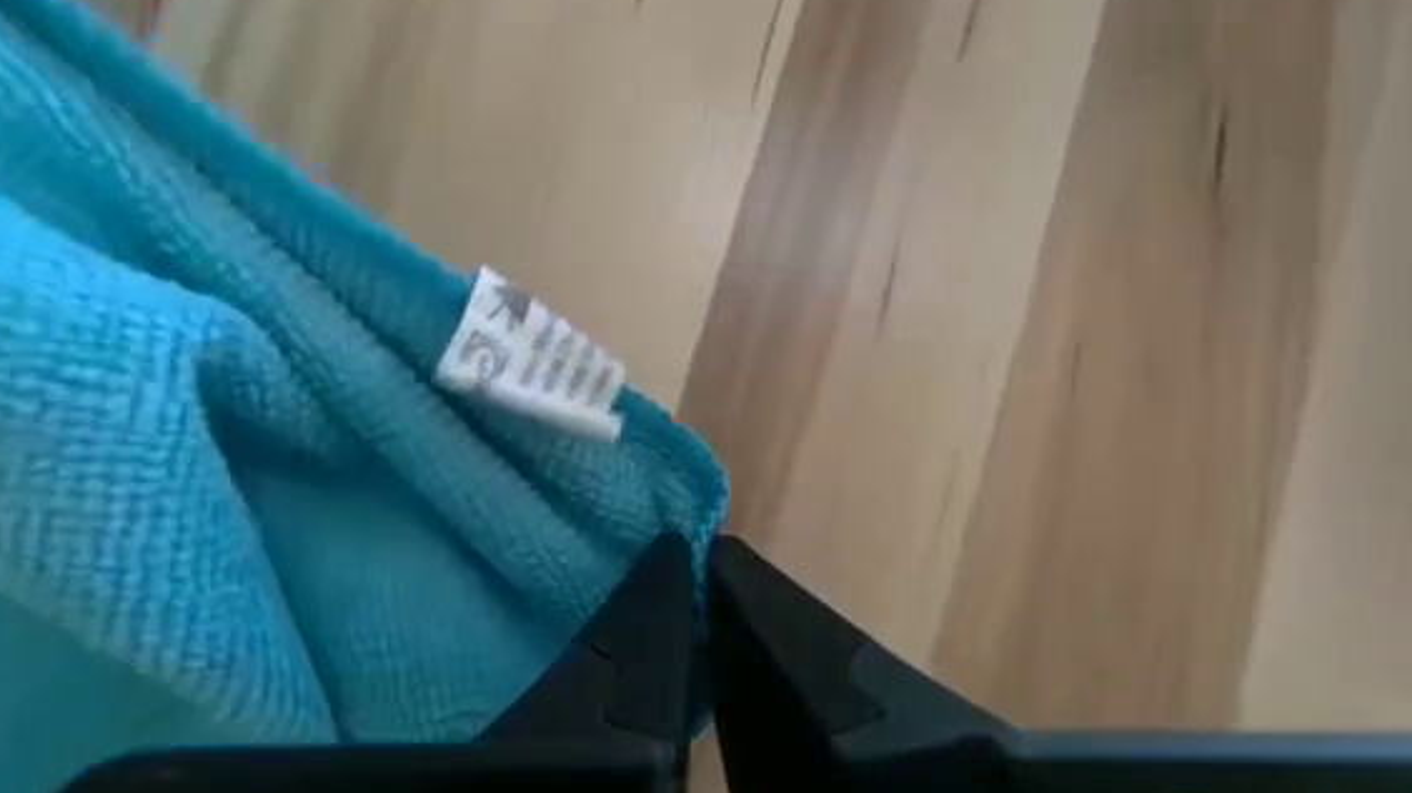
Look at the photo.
Jaw opening for the white label, in mm? Leave out the unit. 14
Give the true size of the white label along its longest axis. (Unit: mm) Leave out the unit. 23
